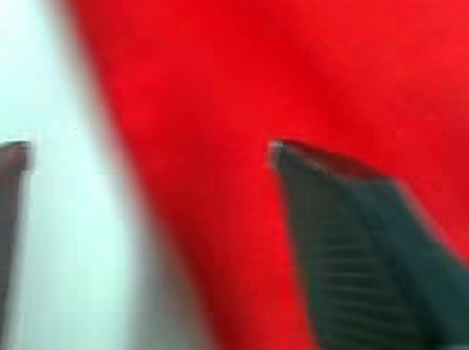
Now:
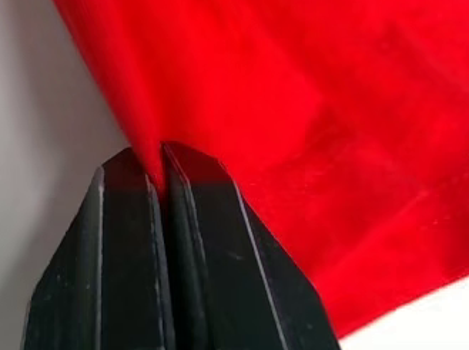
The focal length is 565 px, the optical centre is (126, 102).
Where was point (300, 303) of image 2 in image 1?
on the gripper
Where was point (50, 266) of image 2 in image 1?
on the gripper
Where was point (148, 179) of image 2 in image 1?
on the gripper
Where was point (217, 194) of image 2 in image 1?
on the gripper
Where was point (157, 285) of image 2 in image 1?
on the gripper
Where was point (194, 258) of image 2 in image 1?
on the gripper
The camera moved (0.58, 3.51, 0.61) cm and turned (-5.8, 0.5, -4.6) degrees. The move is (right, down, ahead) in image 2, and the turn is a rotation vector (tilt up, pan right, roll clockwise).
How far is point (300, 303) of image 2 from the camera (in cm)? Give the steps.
Match in image 1: it moves with the camera, so can't triangulate
Depth by eye ≈ 6.2 cm
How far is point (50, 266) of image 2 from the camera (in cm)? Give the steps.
Match in image 1: it moves with the camera, so can't triangulate
Depth by eye ≈ 6.7 cm
